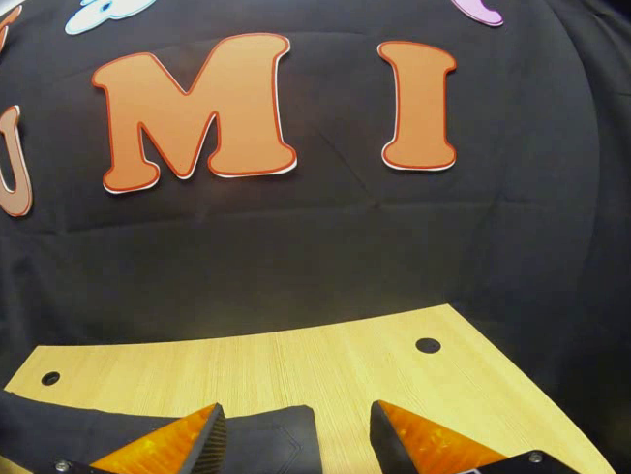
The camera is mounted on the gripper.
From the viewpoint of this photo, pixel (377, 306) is 668 mm away.
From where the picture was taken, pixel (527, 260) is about 662 mm away.
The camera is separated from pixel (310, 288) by 626 mm.
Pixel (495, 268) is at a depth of 672 mm.
